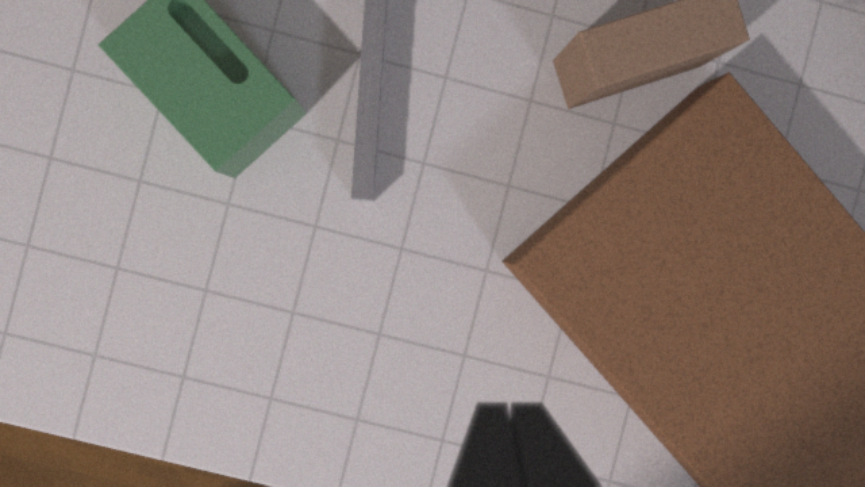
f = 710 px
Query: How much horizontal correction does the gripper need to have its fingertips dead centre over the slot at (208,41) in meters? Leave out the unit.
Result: 0.14
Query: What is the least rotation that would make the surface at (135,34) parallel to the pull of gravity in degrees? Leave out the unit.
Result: 90
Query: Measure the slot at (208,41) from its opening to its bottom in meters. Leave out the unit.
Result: 0.01
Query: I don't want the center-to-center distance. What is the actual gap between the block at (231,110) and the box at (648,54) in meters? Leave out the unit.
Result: 0.11
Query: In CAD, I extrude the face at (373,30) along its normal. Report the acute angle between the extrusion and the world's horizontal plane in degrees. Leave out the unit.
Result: 90
